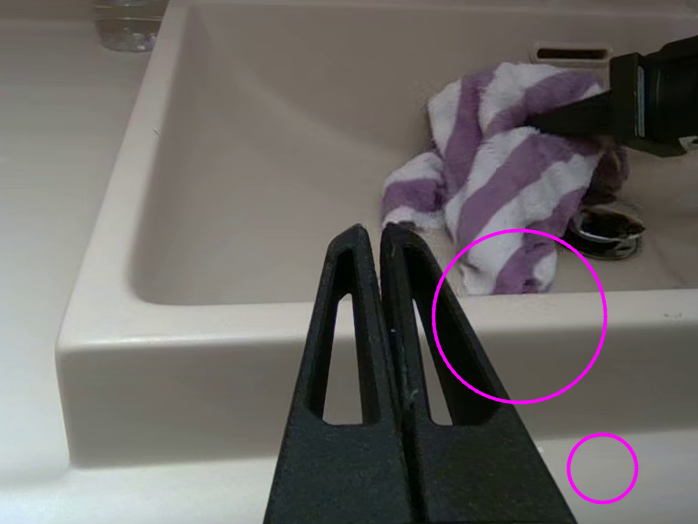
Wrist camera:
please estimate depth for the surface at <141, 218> 190 mm
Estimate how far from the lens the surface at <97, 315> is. 159 mm
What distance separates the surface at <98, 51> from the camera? 447 mm
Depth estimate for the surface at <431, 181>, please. 414 mm
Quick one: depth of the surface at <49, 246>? 270 mm
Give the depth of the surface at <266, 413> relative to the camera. 177 mm
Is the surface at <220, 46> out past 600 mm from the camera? no
